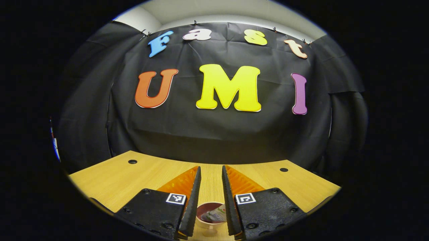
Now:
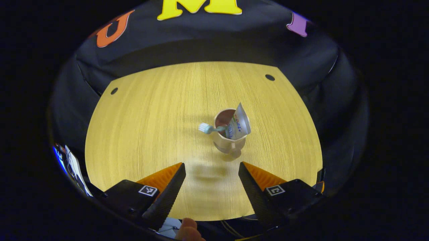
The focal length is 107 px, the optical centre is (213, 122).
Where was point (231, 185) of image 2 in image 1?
hidden
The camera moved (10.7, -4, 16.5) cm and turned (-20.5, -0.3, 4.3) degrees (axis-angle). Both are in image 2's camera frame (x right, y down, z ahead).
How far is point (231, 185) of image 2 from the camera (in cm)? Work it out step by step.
Match in image 1: hidden, so can't triangulate
Depth ≈ 21.5 cm
